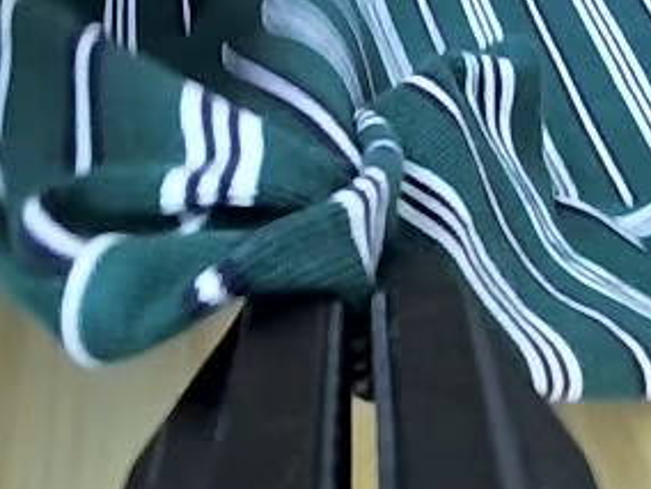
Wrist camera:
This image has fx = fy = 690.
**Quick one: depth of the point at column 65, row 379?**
17.9cm

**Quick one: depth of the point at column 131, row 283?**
7.6cm

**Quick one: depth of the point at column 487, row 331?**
7.1cm

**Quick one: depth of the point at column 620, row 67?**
18.9cm

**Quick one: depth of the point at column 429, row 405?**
6.4cm

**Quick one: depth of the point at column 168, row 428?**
6.6cm

